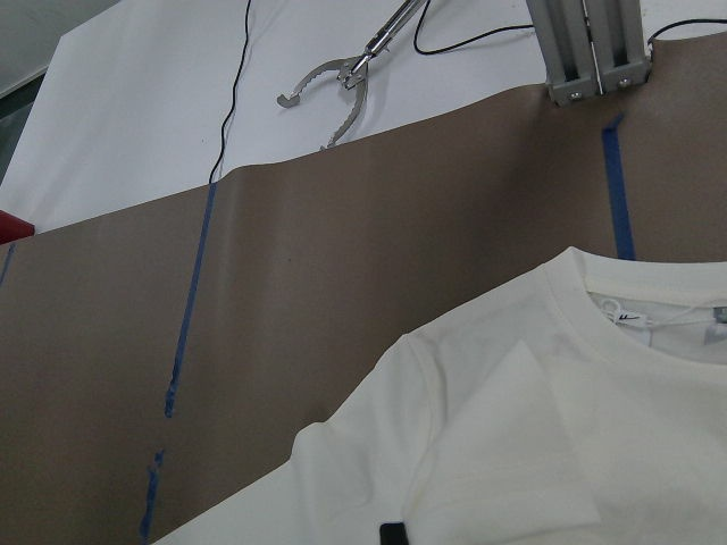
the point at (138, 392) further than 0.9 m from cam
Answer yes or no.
no

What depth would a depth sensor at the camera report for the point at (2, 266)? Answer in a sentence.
The point at (2, 266) has a depth from the camera of 0.764 m.

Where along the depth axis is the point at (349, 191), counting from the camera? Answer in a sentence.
The point at (349, 191) sits 0.483 m from the camera.

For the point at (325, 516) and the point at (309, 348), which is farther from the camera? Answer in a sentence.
Checking the point at (325, 516) against the point at (309, 348), the farther from the camera turns out to be the point at (309, 348).

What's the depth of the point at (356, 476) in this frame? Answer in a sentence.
From where the picture was taken, the point at (356, 476) is about 0.375 m away.

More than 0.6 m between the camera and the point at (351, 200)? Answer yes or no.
no

